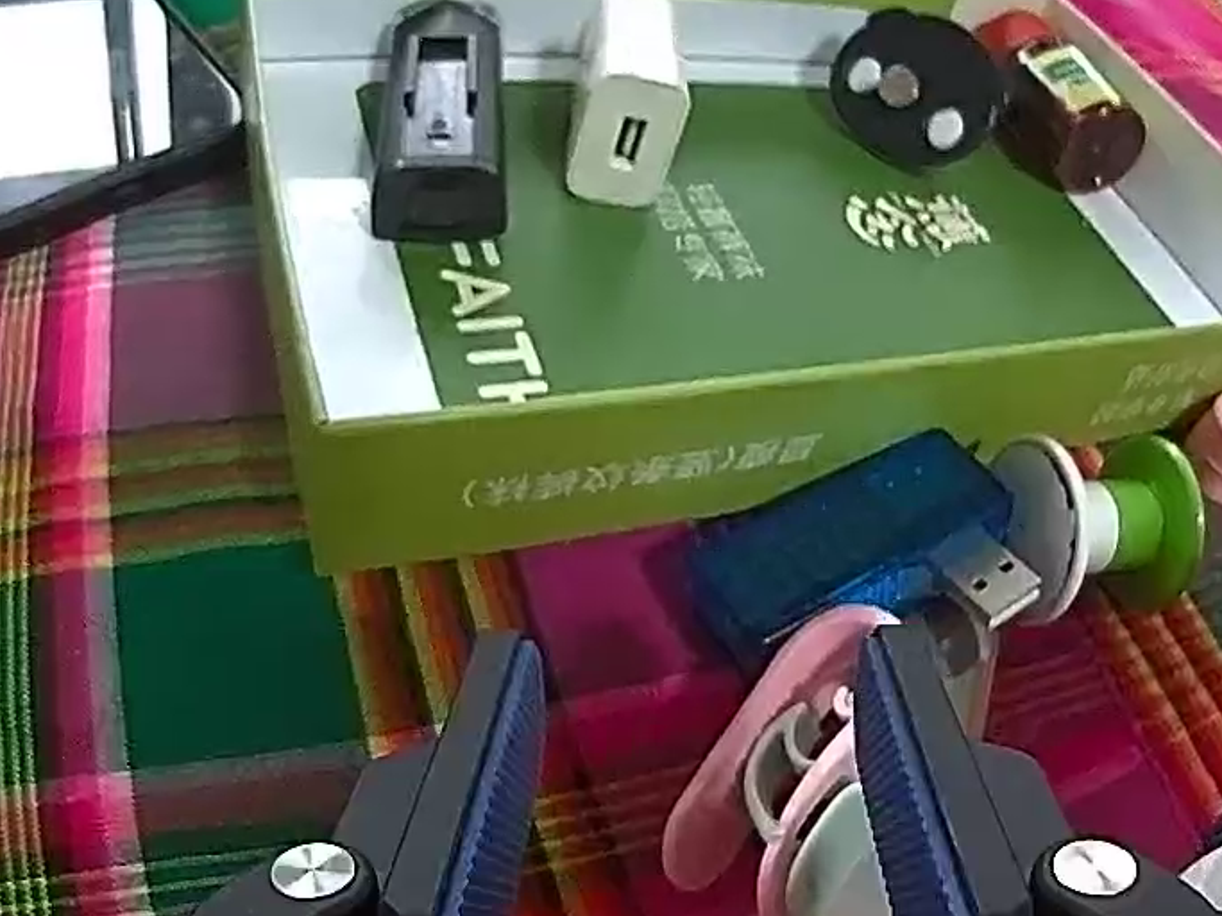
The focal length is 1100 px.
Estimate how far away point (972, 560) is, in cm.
17.4
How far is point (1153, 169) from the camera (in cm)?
29.4
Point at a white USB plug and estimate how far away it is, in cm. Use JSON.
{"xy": [627, 93], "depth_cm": 21.8}
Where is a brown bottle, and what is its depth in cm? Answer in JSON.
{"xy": [1070, 99], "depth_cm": 28.3}
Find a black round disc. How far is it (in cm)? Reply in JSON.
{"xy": [918, 90], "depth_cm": 27.2}
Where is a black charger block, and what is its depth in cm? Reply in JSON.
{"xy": [435, 117], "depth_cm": 21.0}
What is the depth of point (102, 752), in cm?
14.0
